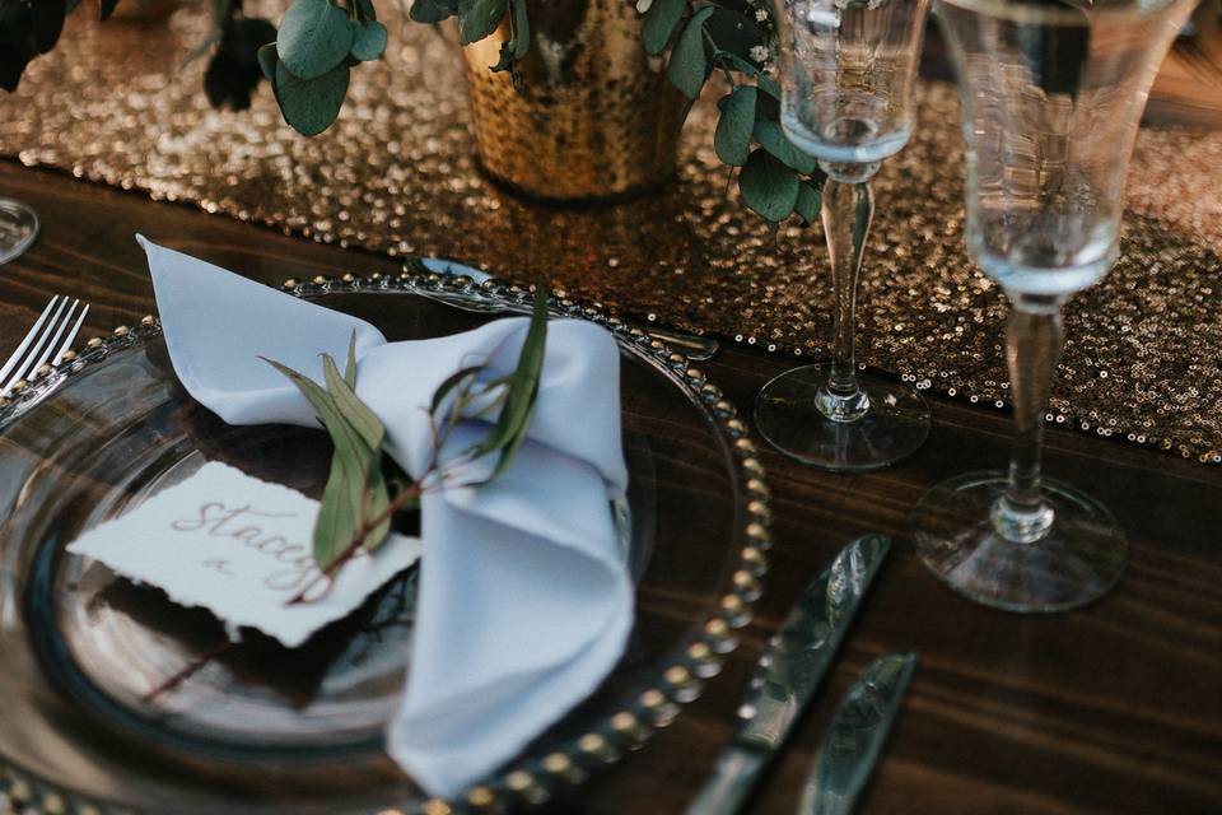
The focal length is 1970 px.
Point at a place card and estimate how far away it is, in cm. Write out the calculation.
Location: (241, 553)
Endpoints: (85, 532), (409, 566)
Size in the image = √((409 − 85)² + (566 − 532)²) = 326 px
Real size ≈ 10.8 cm
Depth = focal length × real size / size in the image = 1970 × 10.8 / 326 = 65.3 cm
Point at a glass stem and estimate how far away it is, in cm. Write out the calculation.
Location: (1030, 408)
Endpoints: (1020, 543), (1035, 298)
Size in the image = √((1035 − 1020)² + (543 − 298)²) = 245 px
Real size ≈ 8.2 cm
Depth = focal length × real size / size in the image = 1970 × 8.2 / 245 = 65.9 cm
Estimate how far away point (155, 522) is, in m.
0.669
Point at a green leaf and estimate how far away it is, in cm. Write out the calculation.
Location: (346, 467)
Endpoints: (329, 355), (357, 544)
Size in the image = √((357 − 329)² + (544 − 355)²) = 191 px
Real size ≈ 6.5 cm
Depth = focal length × real size / size in the image = 1970 × 6.5 / 191 = 67.0 cm
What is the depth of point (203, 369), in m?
0.737
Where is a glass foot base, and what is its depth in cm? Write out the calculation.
Location: (1015, 564)
Endpoints: (910, 524), (1124, 564)
Size in the image = √((1124 − 910)² + (564 − 524)²) = 218 px
Real size ≈ 7.6 cm
Depth = focal length × real size / size in the image = 1970 × 7.6 / 218 = 68.7 cm
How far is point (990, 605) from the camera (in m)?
0.665
